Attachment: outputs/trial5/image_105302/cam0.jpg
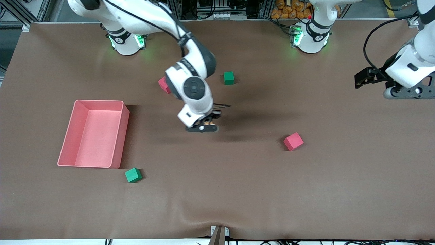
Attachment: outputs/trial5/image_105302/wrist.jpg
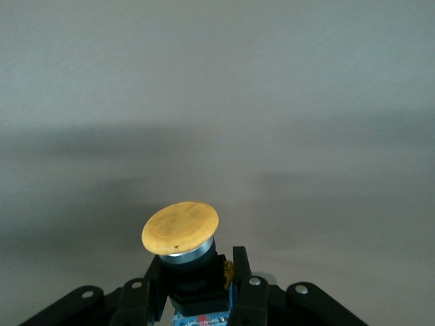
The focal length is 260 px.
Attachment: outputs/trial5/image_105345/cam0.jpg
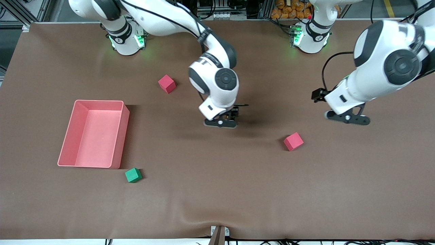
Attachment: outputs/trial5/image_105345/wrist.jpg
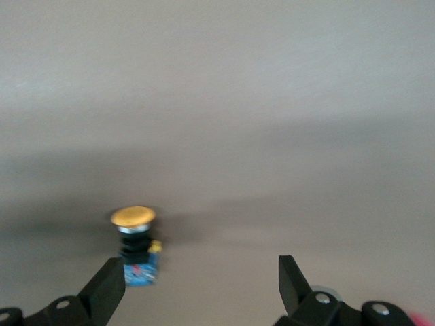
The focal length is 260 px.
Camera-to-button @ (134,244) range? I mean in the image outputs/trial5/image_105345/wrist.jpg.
27.7 cm
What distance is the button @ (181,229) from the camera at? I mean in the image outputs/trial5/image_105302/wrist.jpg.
12.8 cm
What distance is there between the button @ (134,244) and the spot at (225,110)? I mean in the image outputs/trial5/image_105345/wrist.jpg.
17.1 cm
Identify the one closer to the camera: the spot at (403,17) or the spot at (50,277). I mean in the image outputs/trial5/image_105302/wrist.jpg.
The spot at (403,17)
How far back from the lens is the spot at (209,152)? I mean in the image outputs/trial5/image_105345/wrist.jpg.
28.4 cm
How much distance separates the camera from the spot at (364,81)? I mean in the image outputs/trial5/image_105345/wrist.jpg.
28.4 cm
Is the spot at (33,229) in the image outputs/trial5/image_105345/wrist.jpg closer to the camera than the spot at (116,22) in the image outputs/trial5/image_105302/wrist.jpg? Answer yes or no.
No
